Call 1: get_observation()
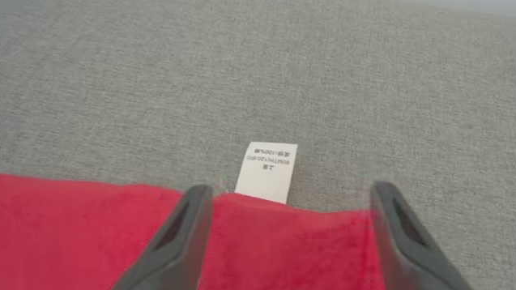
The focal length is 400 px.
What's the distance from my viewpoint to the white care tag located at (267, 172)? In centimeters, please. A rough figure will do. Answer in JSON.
{"result_cm": 20}
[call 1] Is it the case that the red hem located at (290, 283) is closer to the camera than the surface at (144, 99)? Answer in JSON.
{"result": true}
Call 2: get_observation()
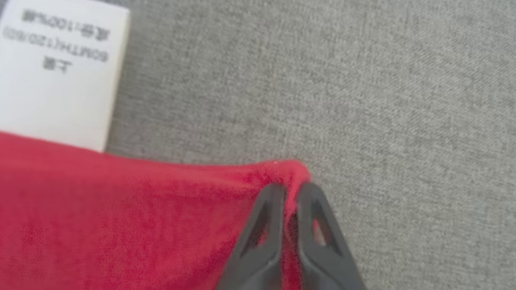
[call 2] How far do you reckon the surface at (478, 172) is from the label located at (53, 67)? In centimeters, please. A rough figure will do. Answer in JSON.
{"result_cm": 12}
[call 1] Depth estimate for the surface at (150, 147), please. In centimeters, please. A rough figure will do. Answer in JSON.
{"result_cm": 22}
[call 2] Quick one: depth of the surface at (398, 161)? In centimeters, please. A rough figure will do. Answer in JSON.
{"result_cm": 11}
